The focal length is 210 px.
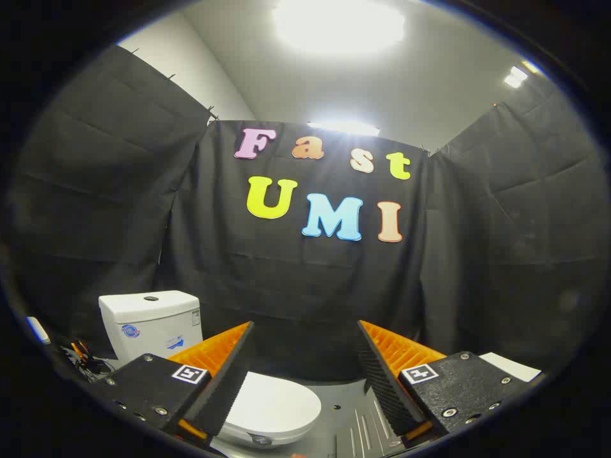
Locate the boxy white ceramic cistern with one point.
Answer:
(150,321)

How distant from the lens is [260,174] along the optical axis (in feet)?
4.71

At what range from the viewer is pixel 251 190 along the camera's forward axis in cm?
139.0

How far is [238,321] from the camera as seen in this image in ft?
3.85

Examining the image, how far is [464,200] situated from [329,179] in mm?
942

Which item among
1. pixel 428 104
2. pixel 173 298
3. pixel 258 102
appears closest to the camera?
pixel 173 298

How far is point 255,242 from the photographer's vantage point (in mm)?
1298

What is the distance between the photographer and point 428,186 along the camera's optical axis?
131.9cm

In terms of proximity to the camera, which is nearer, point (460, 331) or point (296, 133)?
point (460, 331)

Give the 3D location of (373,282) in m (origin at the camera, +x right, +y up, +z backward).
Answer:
(0.426, -0.384, -1.205)

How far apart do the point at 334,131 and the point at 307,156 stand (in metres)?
0.37

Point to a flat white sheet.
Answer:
(510, 366)

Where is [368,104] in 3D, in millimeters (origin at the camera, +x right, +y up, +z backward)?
(892, 2081, -2317)

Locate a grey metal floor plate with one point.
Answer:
(354, 426)

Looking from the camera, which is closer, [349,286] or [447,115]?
[349,286]

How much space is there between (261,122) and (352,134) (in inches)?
31.35

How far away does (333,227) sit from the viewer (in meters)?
1.31

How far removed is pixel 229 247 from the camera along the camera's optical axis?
50.50 inches

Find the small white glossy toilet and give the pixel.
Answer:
[274, 410]

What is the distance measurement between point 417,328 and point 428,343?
0.22m

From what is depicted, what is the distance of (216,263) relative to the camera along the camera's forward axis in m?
1.25
